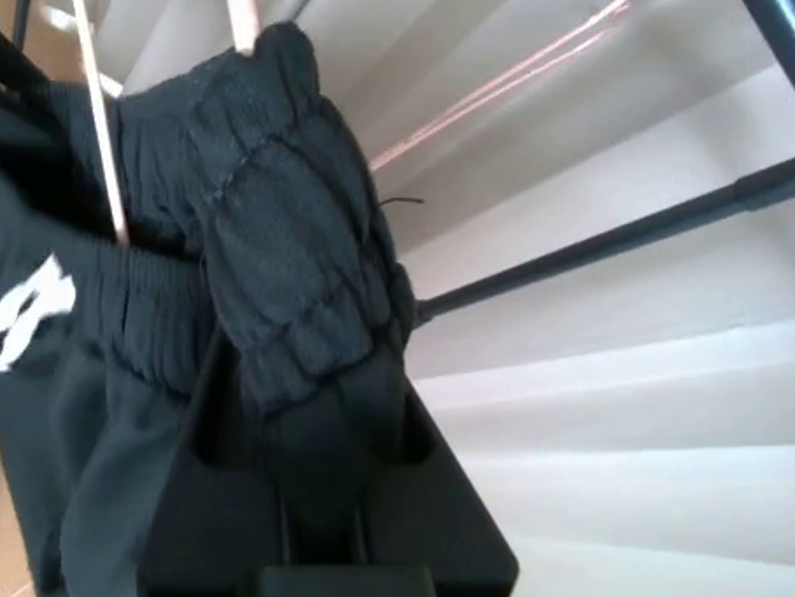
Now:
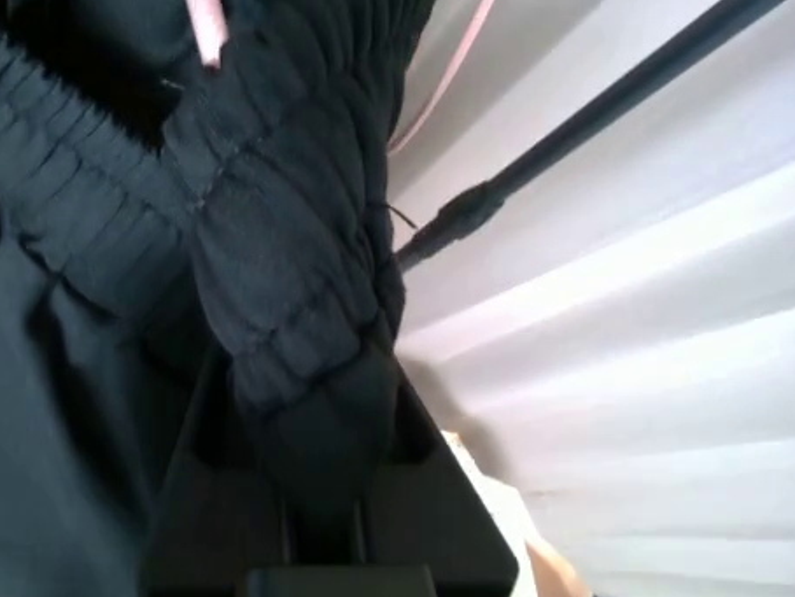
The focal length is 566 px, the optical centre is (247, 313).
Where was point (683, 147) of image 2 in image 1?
[597, 297]
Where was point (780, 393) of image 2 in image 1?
[634, 504]
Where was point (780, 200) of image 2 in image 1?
[655, 356]
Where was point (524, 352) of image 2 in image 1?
[451, 421]
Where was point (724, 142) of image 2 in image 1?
[624, 302]
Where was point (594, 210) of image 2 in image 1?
[525, 324]
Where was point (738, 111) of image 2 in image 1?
[637, 282]
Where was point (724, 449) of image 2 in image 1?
[588, 540]
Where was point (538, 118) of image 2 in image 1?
[498, 240]
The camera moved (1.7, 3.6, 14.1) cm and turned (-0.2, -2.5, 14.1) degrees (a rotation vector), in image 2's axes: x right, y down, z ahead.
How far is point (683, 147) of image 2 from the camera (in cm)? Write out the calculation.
In image 1: (597, 297)
Lens distortion: too large to triangulate
Depth ≈ 60.4 cm
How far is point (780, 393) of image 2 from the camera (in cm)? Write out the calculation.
In image 1: (634, 504)
Lens distortion: too large to triangulate
Depth ≈ 73.5 cm
